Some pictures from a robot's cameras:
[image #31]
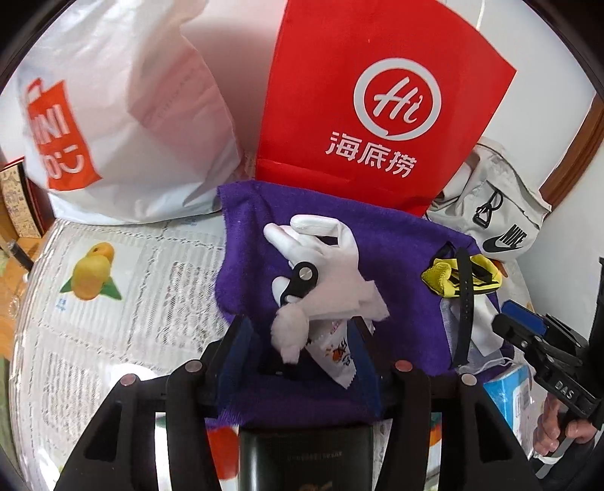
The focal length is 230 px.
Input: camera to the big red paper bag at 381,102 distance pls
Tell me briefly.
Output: Close to 0.157 m.
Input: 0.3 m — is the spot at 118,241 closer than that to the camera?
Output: Yes.
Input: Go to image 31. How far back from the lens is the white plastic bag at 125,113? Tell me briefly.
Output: Approximately 0.083 m.
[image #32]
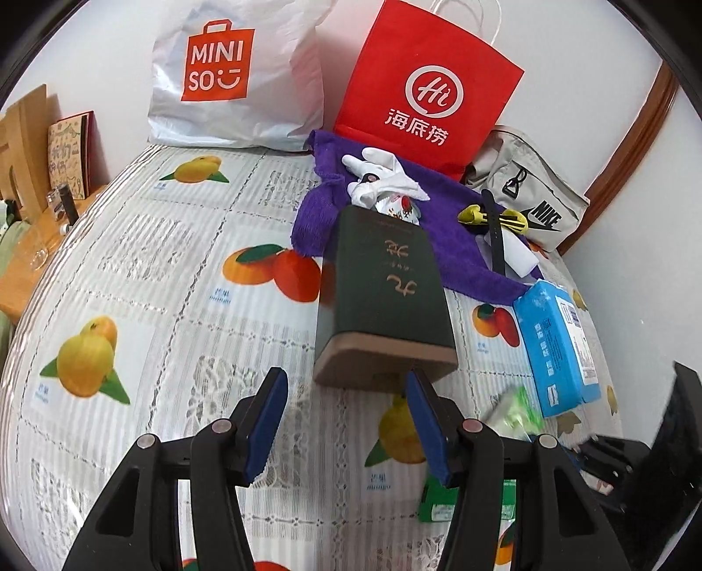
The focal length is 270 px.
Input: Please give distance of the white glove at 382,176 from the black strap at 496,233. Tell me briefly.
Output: About 0.169 m, straight-line.
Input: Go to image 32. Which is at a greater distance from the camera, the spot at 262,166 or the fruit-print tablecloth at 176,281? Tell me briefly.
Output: the spot at 262,166
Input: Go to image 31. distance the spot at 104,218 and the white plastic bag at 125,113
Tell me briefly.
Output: About 0.139 m apart.
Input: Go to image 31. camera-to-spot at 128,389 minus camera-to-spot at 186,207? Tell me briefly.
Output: Looks like -0.135 m.
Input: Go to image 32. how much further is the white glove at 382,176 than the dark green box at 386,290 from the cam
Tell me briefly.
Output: Depth difference is 0.136 m.
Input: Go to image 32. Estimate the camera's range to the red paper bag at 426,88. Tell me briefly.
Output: Close to 0.271 m.
